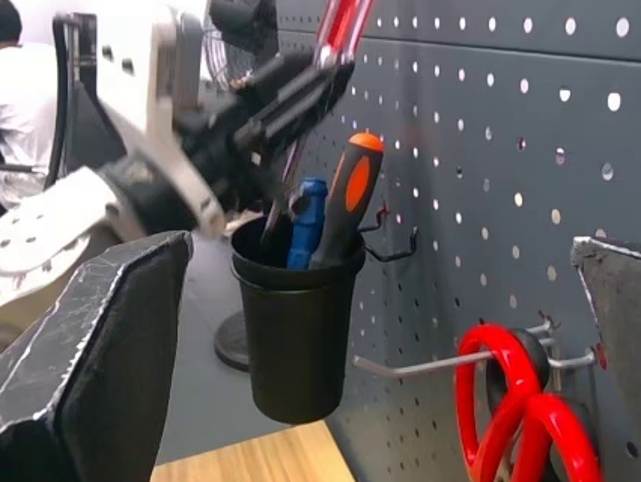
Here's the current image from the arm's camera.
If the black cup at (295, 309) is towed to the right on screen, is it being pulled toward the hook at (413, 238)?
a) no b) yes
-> b
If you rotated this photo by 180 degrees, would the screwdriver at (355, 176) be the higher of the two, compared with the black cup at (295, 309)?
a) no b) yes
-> a
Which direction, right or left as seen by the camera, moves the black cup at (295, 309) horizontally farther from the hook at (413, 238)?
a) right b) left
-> b
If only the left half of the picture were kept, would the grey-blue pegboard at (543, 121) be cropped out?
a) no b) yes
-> b
